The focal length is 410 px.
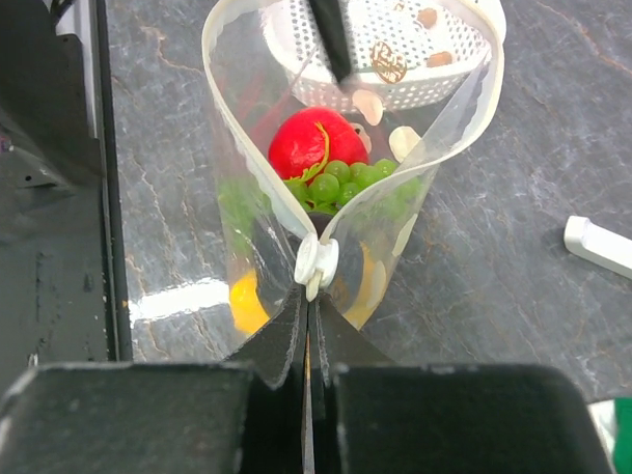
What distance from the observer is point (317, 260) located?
0.122 meters

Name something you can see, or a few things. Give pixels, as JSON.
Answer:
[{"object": "yellow-orange toy", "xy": [244, 298]}]

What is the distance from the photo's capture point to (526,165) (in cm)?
44.2

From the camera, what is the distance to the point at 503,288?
39.3cm

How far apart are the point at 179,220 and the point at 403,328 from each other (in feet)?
0.800

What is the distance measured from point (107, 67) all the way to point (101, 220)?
0.197m

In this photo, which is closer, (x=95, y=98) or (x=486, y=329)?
(x=486, y=329)

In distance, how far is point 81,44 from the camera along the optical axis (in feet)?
1.582

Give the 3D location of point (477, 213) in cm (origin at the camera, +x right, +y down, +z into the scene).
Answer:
(16.8, -2.5, 42.0)

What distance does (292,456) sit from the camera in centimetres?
6.4

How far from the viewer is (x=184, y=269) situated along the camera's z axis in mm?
391

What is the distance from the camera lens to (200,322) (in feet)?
1.228

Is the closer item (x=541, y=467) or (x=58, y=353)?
(x=541, y=467)

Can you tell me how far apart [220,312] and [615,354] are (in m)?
0.370

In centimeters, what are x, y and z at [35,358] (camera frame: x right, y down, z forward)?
(-24.9, 10.8, 35.7)

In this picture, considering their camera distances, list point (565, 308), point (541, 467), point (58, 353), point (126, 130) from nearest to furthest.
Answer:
point (541, 467), point (58, 353), point (565, 308), point (126, 130)

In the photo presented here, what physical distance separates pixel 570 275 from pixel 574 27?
0.335m

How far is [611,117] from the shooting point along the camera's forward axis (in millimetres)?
467
